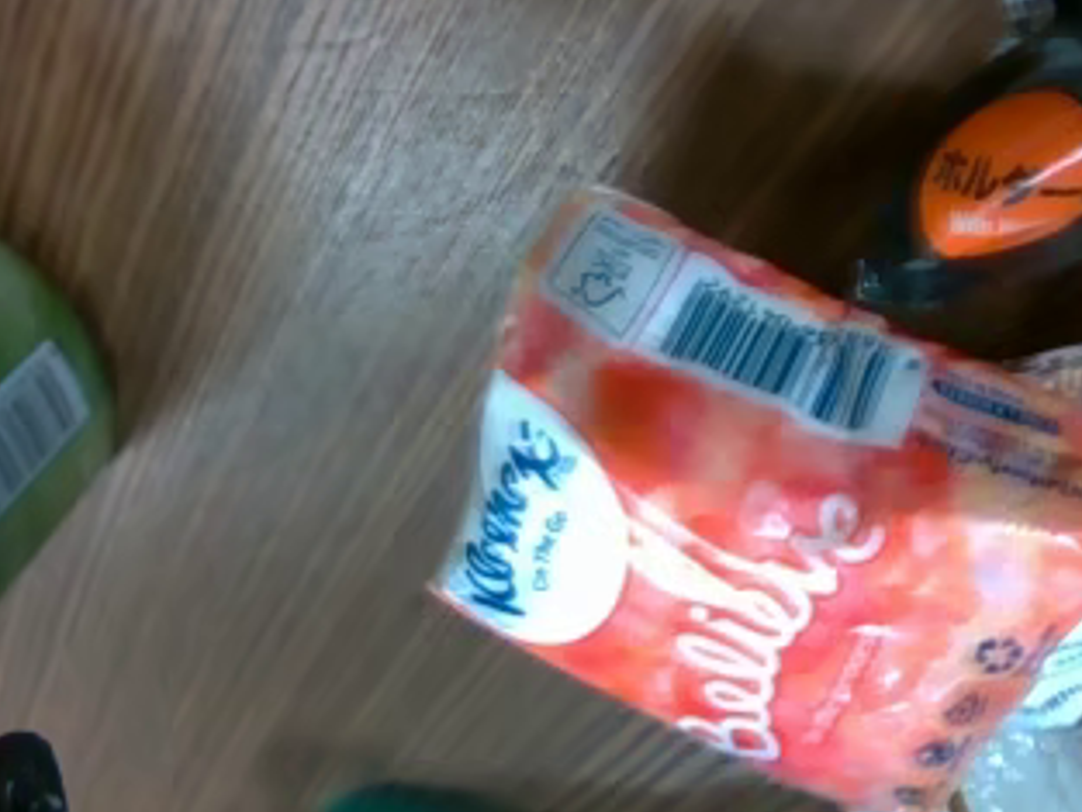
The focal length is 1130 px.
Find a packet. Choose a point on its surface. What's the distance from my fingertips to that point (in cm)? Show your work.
Where the fingertips would meet: pixel (602, 791), depth ≈ 9.5 cm
Packet: pixel (796, 537), depth ≈ 11.7 cm
Ahead = object depth - fingertip depth = 11.7 - 9.5 = 2.2 cm
Right of the fingertips ≈ 2.0 cm
Down from the fingertips ≈ -1.8 cm
Straight-line distance = √(ahead² + right² + down²) = √(2.2² + 2.0² + (-1.8)²) = 3.5 cm
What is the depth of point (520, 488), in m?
0.13
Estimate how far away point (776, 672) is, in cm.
12.4
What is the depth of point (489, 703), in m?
0.23
